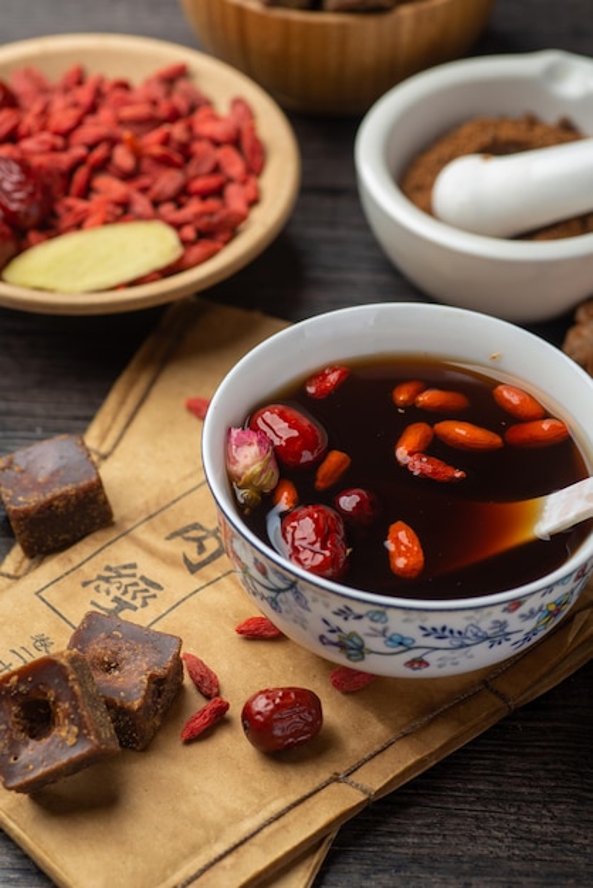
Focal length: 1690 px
The width across the dried rose bud works out to 1.2 cm.
The width across the dried goji berry @ (x=536, y=433) works out to 0.6 cm.
The range from the camera to the dried goji berry @ (x=536, y=433) is 42.7 cm.
Straight-line distance, the dried goji berry @ (x=536, y=433) to the dried rose bud @ (x=251, y=464): 7.3 cm.
